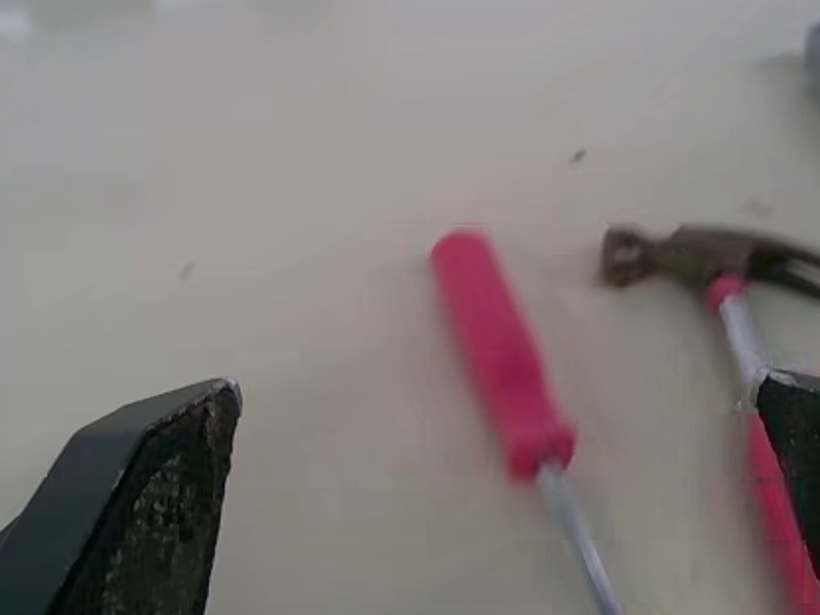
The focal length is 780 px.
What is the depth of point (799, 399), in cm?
9.4
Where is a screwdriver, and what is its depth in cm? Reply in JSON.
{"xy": [493, 338], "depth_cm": 22.0}
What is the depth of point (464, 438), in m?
0.208
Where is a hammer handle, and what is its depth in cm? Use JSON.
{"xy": [537, 436], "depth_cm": 19.7}
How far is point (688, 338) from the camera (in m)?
0.234
